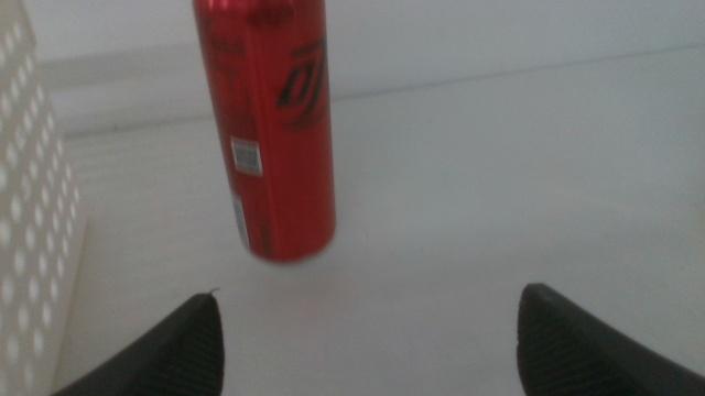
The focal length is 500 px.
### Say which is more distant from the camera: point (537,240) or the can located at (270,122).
point (537,240)

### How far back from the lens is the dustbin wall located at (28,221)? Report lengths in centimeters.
I'd estimate 22.4 cm.

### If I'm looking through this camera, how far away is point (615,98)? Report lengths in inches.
Roughly 17.6 in.

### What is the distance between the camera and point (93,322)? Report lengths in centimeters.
Around 25.2 cm.

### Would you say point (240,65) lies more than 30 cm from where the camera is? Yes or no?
no

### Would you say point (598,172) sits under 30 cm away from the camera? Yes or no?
no

